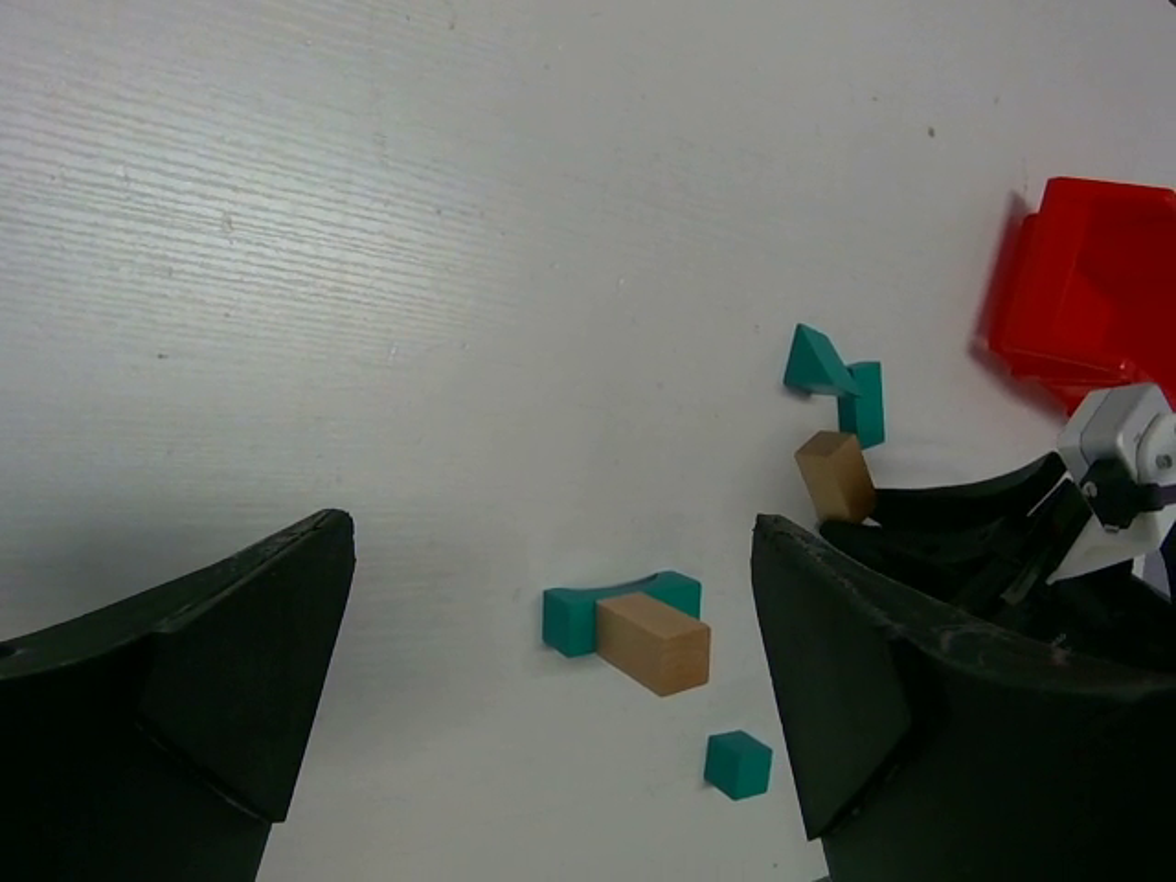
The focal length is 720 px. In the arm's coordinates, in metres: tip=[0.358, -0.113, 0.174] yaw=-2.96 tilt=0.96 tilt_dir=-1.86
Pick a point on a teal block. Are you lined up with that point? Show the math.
Teal block: at (737, 770)
Spot straight below the gripper: (345, 467)
Error right in the image ~ 0.196 m
Error up in the image ~ -0.171 m
Image right, in the arm's axes = (cos(yaw), sin(yaw)) = (cos(-2.96), sin(-2.96)) = (-0.984, -0.181)
Image up, in the arm's axes = (-sin(yaw), cos(yaw)) = (0.181, -0.984)
Move = error right * image right + error up * image up = 0.196 * (-0.984, -0.181) + (-0.171) * (0.181, -0.984) = (-0.224, 0.133) m
New position = tip + move = (0.358, -0.113) + (-0.224, 0.133) = (0.134, 0.020) m
Distance to move = sqrt((-0.224)**2 + 0.133**2) = 0.261 m
Lined up (within 0.02 m)? 0.261 >= 0.02, so no
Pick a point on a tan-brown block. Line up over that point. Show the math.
Tan-brown block: at (835, 469)
Spot straight below the gripper: (345, 467)
Error right in the image ~ 0.255 m
Error up in the image ~ -0.012 m
Image right, in the arm's axes = (cos(yaw), sin(yaw)) = (cos(-2.96), sin(-2.96)) = (-0.984, -0.181)
Image up, in the arm's axes = (-sin(yaw), cos(yaw)) = (0.181, -0.984)
Move = error right * image right + error up * image up = 0.255 * (-0.984, -0.181) + (-0.012) * (0.181, -0.984) = (-0.253, -0.034) m
New position = tip + move = (0.358, -0.113) + (-0.253, -0.034) = (0.105, -0.147) m
Distance to move = sqrt((-0.253)**2 + (-0.034)**2) = 0.255 m
Lined up before the move (within 0.02 m)? 0.255 >= 0.02, so no
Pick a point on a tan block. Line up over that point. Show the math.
Tan block: at (647, 638)
Spot straight below the gripper: (345, 467)
Error right in the image ~ 0.101 m
Error up in the image ~ -0.069 m
Image right, in the arm's axes = (cos(yaw), sin(yaw)) = (cos(-2.96), sin(-2.96)) = (-0.984, -0.181)
Image up, in the arm's axes = (-sin(yaw), cos(yaw)) = (0.181, -0.984)
Move = error right * image right + error up * image up = 0.101 * (-0.984, -0.181) + (-0.069) * (0.181, -0.984) = (-0.112, 0.050) m
New position = tip + move = (0.358, -0.113) + (-0.112, 0.050) = (0.246, -0.063) m
Distance to move = sqrt((-0.112)**2 + 0.050**2) = 0.123 m
Lined up before the move (within 0.02 m)? 0.123 >= 0.02, so no
